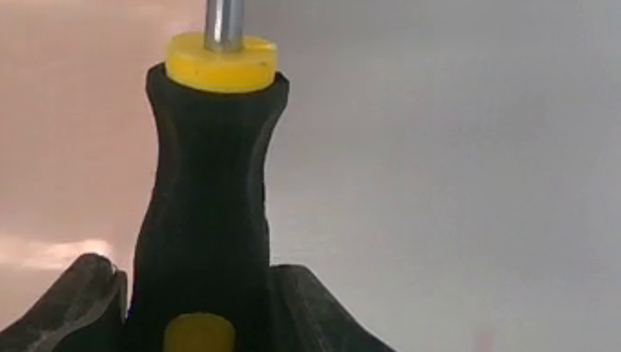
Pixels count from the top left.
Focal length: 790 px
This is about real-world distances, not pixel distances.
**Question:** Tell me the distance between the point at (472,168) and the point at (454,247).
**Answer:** ~0.037 metres

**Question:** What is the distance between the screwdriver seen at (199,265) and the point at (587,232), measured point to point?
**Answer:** ~0.283 metres

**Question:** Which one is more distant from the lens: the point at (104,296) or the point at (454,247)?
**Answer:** the point at (454,247)

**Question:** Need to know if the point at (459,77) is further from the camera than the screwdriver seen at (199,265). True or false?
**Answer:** true

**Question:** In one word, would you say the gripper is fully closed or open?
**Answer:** Open

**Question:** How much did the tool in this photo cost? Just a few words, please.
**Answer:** Can't tell from the photo.

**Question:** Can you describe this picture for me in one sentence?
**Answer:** A black and yellow screwdriver with a metal shaft sits between two dark gripper fingers, above a plain, pale, slightly shiny surface.

